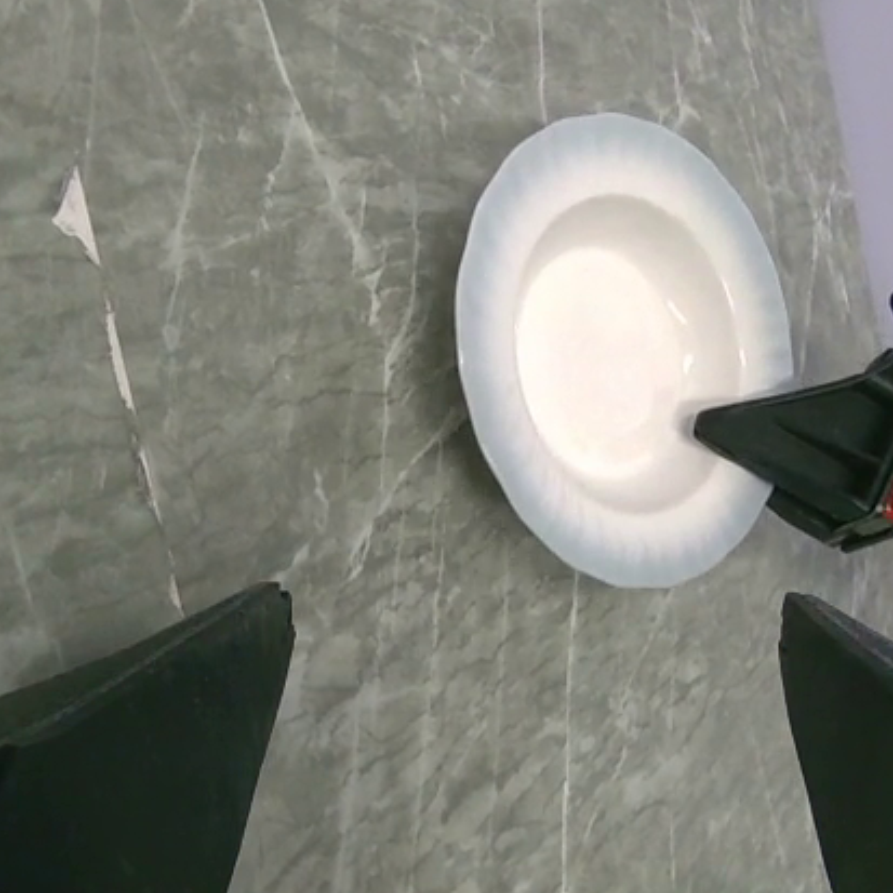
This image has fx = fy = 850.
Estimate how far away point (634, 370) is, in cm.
36.7
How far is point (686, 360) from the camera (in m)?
0.379
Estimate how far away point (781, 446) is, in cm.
36.9
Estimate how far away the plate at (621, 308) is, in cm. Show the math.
Physical size ≈ 18.3 cm
Edges: (624, 115), (624, 584)
Size in the image = 584 − 115 = 469 px
Depth = focal length × physical size / size in the image = 850 × 18.3 / 469 = 33.2 cm
